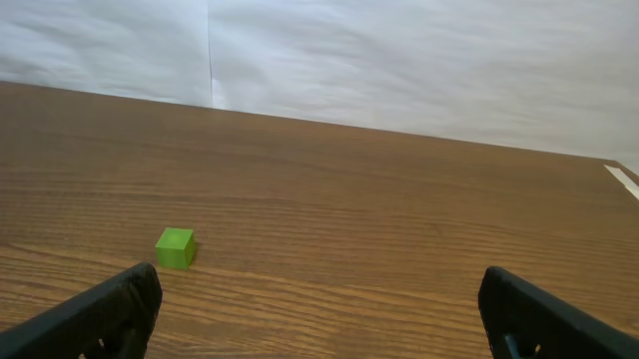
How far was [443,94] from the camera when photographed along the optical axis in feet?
1.952

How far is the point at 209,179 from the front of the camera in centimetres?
43.4

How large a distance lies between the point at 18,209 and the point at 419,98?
0.599 meters

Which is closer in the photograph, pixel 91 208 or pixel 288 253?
pixel 288 253

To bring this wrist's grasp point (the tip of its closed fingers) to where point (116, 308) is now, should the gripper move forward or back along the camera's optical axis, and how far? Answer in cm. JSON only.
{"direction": "back", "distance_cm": 2.1}

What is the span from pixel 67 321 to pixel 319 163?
1.458ft

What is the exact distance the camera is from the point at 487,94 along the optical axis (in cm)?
58.9

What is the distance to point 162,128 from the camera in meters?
0.543

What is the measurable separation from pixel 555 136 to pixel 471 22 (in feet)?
0.932

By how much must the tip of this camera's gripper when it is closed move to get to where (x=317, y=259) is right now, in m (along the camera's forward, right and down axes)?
(0.234, -0.001, 0.048)

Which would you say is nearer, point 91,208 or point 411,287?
point 411,287

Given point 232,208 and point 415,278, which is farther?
point 232,208

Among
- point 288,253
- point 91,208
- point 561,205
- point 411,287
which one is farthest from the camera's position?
point 561,205

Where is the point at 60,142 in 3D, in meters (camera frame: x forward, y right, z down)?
(0.472, -0.375, -0.060)

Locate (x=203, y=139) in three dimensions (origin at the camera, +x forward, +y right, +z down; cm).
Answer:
(52.9, -18.6, -7.1)

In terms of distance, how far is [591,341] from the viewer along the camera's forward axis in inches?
2.42

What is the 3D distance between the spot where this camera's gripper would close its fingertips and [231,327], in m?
0.194

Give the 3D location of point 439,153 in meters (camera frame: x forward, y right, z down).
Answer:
(0.579, 0.216, -0.053)

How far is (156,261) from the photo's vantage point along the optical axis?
311 millimetres

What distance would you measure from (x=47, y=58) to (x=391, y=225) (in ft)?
2.286

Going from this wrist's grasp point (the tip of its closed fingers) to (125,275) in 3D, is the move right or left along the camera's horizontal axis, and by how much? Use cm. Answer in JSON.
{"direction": "left", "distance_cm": 5.1}

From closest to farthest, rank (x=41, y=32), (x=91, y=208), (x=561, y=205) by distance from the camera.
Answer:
1. (x=91, y=208)
2. (x=561, y=205)
3. (x=41, y=32)

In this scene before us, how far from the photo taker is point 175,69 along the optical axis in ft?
1.982

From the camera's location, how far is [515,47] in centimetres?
54.3

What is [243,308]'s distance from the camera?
27.6cm

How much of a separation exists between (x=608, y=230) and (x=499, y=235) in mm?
170

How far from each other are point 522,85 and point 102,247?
0.672 metres
